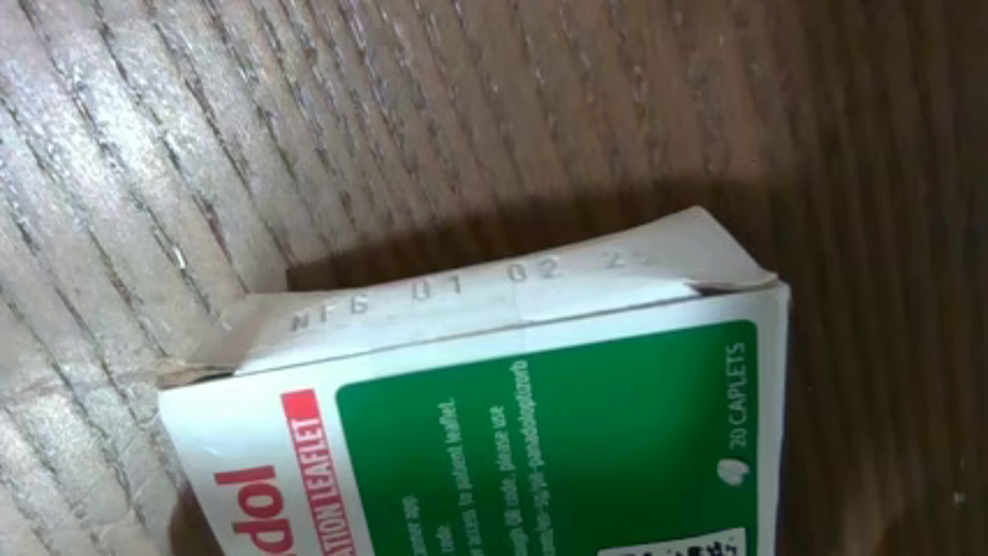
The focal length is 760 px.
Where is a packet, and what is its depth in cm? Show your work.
Location: (477, 436)
Edges: (202, 507), (776, 507)
Apparent size = 776 - 202 = 574 px
Actual size ~ 5.1 cm
Distance = focal length * actual size / apparent size = 760 * 5.1 / 574 = 6.8 cm
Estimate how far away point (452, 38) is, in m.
0.078
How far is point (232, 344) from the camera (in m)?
0.066
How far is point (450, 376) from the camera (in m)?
0.061
